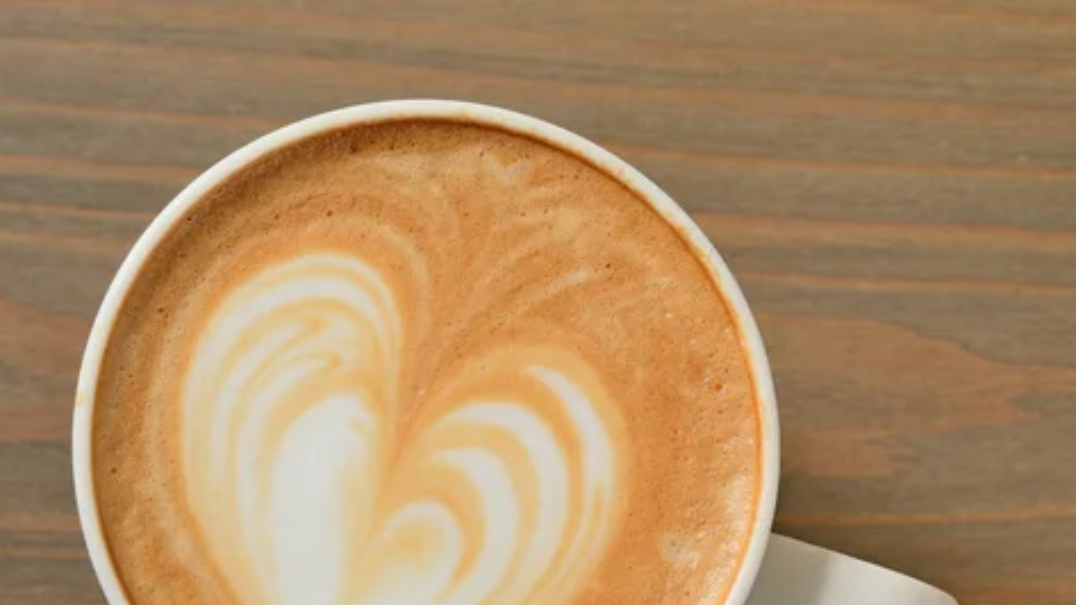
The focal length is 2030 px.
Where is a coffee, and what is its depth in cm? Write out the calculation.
Position in the image: (426, 451)
Edges: (103, 365), (749, 533)
Size in pixels = √((749 − 103)² + (533 − 365)²) = 667 px
True size ≈ 8.7 cm
Depth = focal length × true size / size in pixels = 2030 × 8.7 / 667 = 26.5 cm
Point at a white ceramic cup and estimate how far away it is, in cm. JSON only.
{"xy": [756, 599], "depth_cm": 27.7}
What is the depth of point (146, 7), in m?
0.302
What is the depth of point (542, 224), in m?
0.265
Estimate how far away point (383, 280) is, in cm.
26.5
